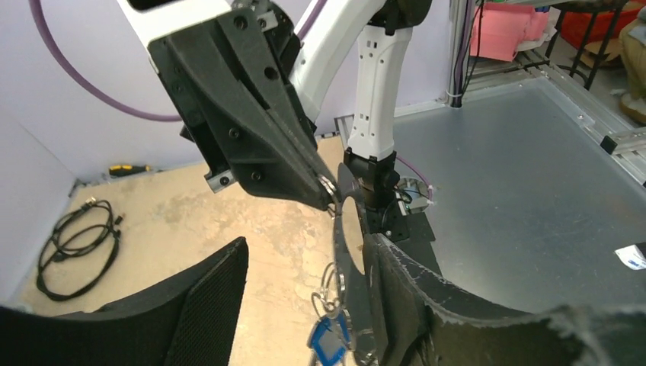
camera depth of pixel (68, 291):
64 cm
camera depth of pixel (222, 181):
21 cm
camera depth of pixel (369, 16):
36 cm
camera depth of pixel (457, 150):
72 cm
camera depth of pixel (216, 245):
66 cm
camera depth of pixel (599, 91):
203 cm
